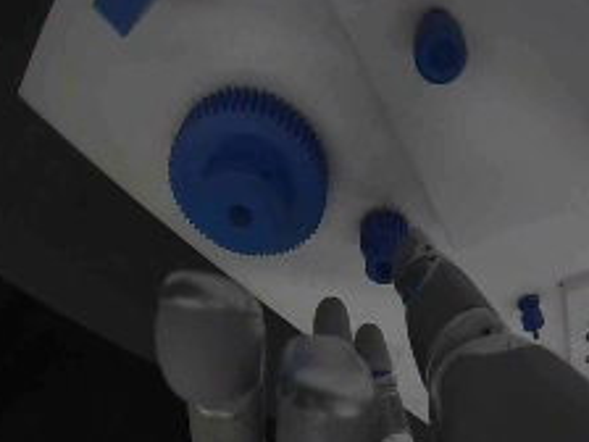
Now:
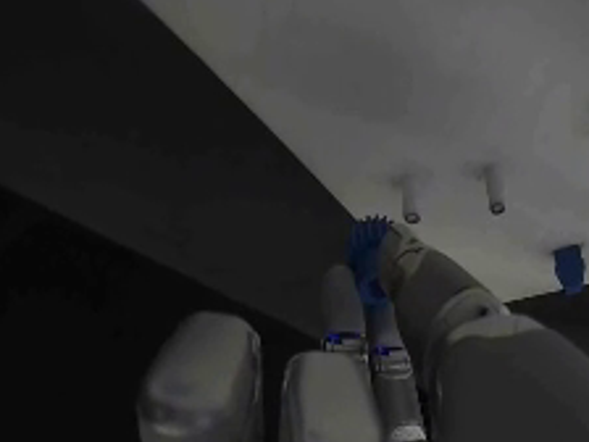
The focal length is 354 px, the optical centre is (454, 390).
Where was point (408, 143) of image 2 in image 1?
[387, 335]
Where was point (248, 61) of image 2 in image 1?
[285, 299]
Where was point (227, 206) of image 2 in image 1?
[268, 364]
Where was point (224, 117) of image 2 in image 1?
[269, 321]
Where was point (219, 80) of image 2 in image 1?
[267, 305]
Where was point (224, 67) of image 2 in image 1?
[270, 300]
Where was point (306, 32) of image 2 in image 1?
[319, 288]
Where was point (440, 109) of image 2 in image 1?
[405, 318]
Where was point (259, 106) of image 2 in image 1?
[292, 319]
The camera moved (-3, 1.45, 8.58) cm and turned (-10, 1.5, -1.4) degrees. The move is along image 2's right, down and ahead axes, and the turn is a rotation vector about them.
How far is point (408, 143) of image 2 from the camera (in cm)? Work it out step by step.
In image 1: (387, 335)
Lens distortion: too large to triangulate
Depth ≈ 13.8 cm
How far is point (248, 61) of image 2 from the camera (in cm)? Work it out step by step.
In image 1: (285, 299)
Lens distortion: too large to triangulate
Depth ≈ 9.0 cm
